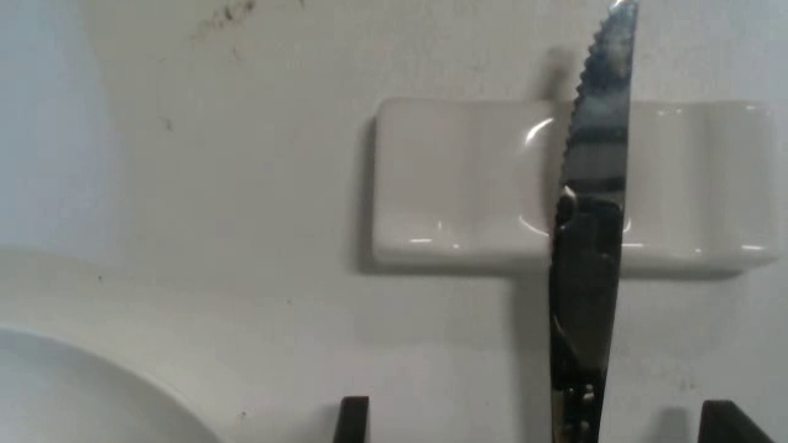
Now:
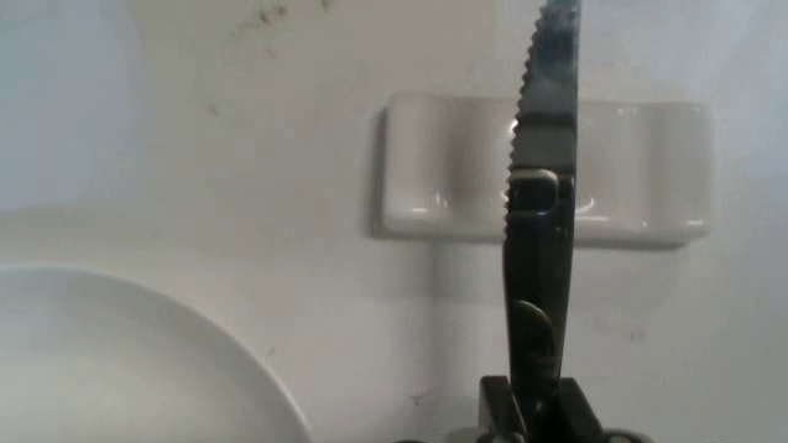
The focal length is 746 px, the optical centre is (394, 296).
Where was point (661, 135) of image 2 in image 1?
[712, 141]
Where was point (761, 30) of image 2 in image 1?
out of view
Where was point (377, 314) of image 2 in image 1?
[372, 366]
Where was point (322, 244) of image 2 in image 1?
[302, 282]
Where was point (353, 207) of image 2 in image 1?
[339, 237]
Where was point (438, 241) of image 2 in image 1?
[443, 276]
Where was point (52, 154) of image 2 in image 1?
out of view
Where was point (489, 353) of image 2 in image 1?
[508, 410]
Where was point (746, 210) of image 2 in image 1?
out of view
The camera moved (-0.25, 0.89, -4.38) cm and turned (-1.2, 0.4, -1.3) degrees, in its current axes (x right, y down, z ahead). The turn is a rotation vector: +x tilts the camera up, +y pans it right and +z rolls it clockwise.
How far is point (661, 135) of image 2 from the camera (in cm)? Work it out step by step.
Match in image 1: (712, 141)
Lens distortion: small
Corrected for the turn = (712, 141) rotated by (1.2, -0.4, 1.3) degrees = (711, 132)
Disparity in x = 711 − 661 = 50 px
Pixels from centre = 711 − 394 = 317 px
Depth = (focal length × move right − pixels from centre × move ahead) / disparity = (746 × (-0.25) − 317 × (-4.38)) / 50 = (-186.5 − (-1388.46)) / 50 = 1201.96 / 50 = 24.0 cm
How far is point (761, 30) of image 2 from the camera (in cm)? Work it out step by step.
Match in image 1: out of view, so can't triangulate
Estimated depth ≈ 25.4 cm
